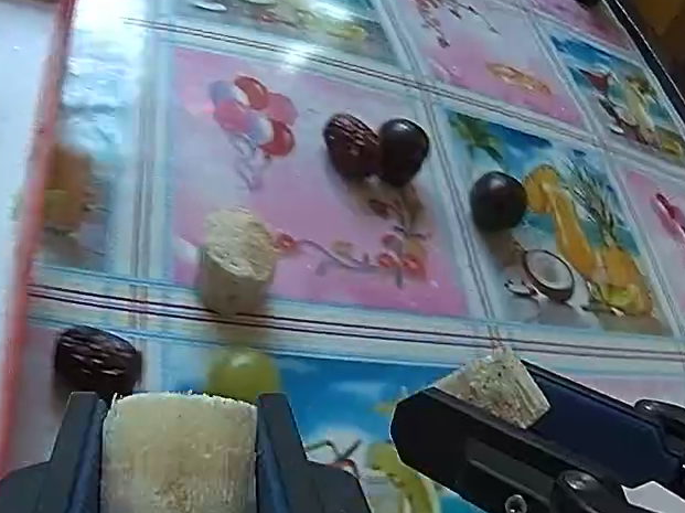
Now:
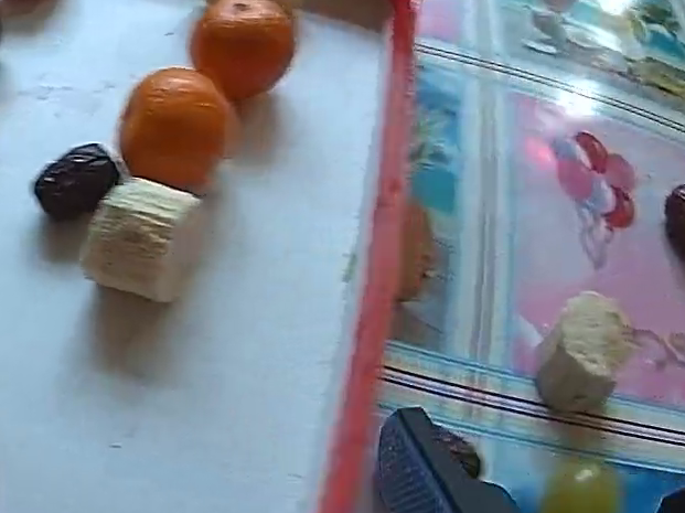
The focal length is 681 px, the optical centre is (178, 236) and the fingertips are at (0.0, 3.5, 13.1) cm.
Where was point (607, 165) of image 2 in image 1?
[267, 103]
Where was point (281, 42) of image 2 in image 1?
out of view
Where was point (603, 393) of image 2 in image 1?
[257, 293]
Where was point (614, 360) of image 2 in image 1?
[261, 262]
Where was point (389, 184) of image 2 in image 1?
[43, 136]
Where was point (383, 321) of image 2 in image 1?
[35, 251]
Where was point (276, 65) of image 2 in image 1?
out of view
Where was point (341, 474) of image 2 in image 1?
[10, 380]
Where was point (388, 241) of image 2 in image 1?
[37, 184]
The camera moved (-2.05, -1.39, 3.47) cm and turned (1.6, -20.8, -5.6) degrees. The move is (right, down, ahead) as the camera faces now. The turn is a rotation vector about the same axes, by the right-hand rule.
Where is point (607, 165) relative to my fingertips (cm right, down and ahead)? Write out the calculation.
In image 1: (267, 103)
Lens distortion: too large to triangulate
Estimated depth ~ 22.6 cm
Right of the camera ~ 16.7 cm
Down from the camera ~ -2.7 cm
Offset = (right, down, depth) - fingertips = (16.7, -2.7, 22.6) - (0.0, 3.5, 13.1) = (16.7, -6.2, 9.5) cm
Would closing now pinch that exact spot? no
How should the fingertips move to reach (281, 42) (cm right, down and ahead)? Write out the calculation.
In image 1: out of view, so can't triangulate
Estimated depth ~ 21.5 cm
Right of the camera ~ 3.4 cm
Down from the camera ~ -6.4 cm
Offset = (right, down, depth) - fingertips = (3.4, -6.4, 21.5) - (0.0, 3.5, 13.1) = (3.4, -9.9, 8.4) cm
Would closing now pinch that exact spot? no
